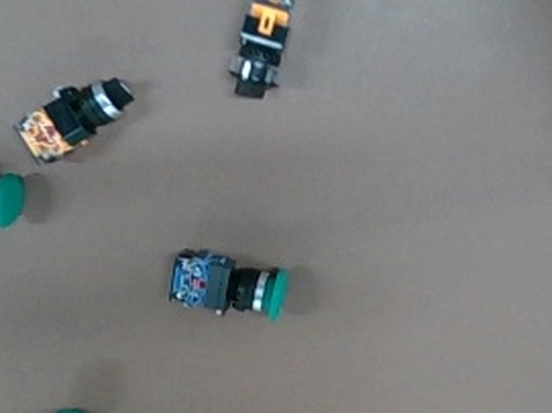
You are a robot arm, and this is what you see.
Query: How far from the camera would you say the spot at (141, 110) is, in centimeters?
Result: 56.3 centimeters
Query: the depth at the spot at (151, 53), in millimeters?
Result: 554 millimeters
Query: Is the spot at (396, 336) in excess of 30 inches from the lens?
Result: no
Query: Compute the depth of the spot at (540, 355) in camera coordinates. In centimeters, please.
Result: 57.3 centimeters
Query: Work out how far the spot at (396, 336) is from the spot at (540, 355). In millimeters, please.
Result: 110 millimeters
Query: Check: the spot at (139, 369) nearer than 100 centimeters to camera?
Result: yes
